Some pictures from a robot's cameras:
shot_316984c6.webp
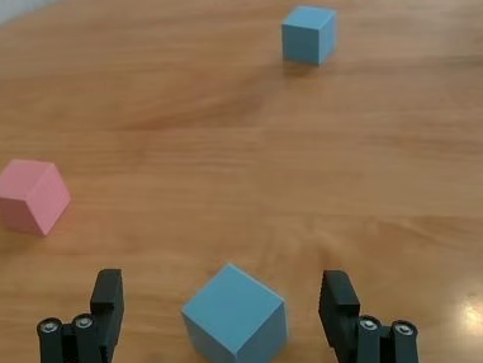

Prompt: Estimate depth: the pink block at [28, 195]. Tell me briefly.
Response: Depth: 25.9cm.

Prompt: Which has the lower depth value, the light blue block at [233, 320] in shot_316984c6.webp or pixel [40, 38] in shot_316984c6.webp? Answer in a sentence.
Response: The light blue block at [233, 320] in shot_316984c6.webp sits closer.

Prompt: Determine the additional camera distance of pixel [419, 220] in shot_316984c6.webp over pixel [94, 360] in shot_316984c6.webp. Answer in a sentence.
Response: It's 13.0cm farther away.

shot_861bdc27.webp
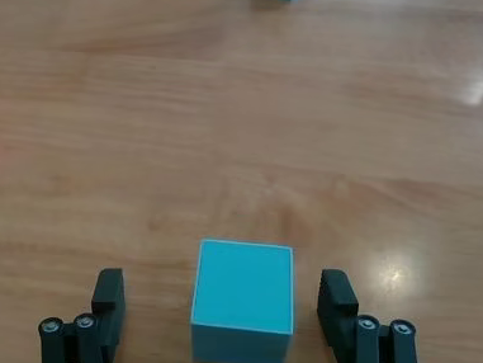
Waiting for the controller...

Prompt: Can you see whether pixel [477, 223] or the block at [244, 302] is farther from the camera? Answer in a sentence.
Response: Pixel [477, 223], it's more distant.

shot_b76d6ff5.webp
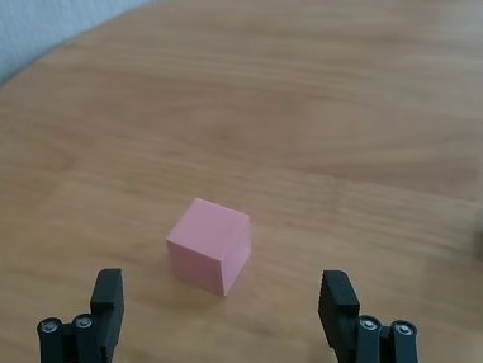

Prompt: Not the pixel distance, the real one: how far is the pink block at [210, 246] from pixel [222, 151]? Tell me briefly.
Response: roughly 10.4cm

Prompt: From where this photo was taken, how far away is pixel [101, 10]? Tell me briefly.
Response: About 45.1cm from the camera.

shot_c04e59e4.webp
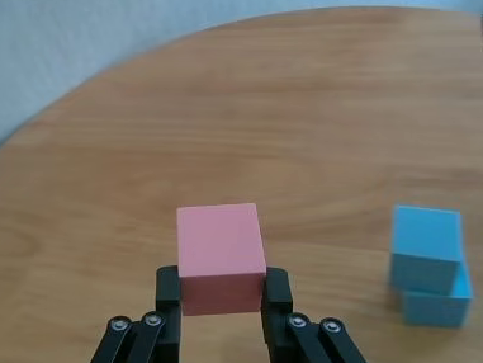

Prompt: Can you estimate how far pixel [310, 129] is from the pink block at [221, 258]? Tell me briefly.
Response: Around 24.8cm.

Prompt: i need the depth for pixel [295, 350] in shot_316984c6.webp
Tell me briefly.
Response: Roughly 21.6cm.

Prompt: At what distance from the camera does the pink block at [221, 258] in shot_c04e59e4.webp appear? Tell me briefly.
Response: 17.4cm from the camera.

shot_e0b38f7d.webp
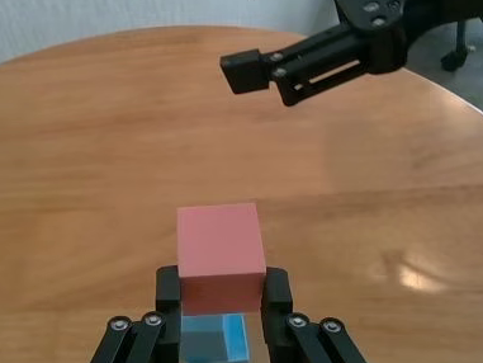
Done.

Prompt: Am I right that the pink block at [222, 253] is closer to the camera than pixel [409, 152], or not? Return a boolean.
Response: true

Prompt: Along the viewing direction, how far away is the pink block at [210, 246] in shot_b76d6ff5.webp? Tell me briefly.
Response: Close to 23.0cm.

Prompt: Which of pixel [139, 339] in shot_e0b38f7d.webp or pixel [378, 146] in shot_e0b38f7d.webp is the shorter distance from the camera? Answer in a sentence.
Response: Pixel [139, 339] in shot_e0b38f7d.webp is closer to the camera.

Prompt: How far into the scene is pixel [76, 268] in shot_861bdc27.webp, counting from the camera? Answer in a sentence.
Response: I'd say 19.0cm.

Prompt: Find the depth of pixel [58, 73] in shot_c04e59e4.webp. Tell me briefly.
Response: About 48.1cm from the camera.

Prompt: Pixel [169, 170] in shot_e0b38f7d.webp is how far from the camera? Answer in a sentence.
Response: The camera is 35.6cm from pixel [169, 170] in shot_e0b38f7d.webp.

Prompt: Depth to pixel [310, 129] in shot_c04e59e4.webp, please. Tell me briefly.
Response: Somewhere near 40.4cm.

